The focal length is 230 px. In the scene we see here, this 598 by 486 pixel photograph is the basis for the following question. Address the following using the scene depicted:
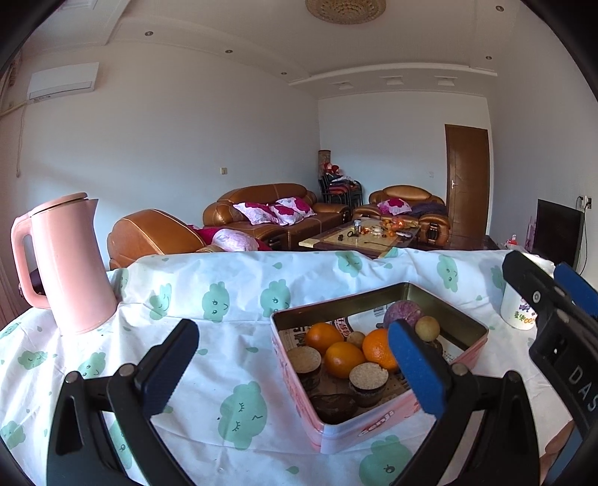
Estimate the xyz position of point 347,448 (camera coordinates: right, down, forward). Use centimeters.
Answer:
(4.2, 14.7, 12.4)

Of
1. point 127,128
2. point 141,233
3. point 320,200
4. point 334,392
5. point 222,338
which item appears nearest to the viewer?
point 334,392

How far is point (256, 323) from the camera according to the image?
0.290 m

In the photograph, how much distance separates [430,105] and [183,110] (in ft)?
13.520

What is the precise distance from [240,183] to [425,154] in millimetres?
3309

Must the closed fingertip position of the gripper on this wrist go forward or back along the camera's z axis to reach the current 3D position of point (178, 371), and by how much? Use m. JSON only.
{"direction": "back", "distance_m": 0.054}

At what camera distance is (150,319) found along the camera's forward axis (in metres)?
0.289

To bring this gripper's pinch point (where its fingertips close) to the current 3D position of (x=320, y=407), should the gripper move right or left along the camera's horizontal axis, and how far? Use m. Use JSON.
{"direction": "right", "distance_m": 0.021}

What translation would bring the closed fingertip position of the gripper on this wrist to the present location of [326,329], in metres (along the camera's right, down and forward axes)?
(0.036, 0.043, 0.098)

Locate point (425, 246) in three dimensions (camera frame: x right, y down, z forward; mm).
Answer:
(1943, -134, 2931)

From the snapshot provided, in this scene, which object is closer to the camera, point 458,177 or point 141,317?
point 141,317

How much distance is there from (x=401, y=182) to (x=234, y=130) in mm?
3060

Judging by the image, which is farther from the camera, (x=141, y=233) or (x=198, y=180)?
(x=198, y=180)

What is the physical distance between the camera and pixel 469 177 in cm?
306.2

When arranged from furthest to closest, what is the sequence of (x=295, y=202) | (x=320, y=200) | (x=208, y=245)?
(x=320, y=200) → (x=295, y=202) → (x=208, y=245)

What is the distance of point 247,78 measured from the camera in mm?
2634

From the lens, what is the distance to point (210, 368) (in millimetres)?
213

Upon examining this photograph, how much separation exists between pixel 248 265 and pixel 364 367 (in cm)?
23.3

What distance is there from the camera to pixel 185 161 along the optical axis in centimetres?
227.5

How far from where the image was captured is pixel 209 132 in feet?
7.960

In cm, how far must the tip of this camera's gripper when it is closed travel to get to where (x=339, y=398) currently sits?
8.6

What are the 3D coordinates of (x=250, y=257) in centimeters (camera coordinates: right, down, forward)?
(-6.7, 0.2, 36.0)

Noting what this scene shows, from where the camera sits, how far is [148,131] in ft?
5.944

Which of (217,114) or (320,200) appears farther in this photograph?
(320,200)

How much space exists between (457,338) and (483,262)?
20.2cm

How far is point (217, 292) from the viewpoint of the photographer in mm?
333

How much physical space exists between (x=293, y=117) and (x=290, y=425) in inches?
173.10
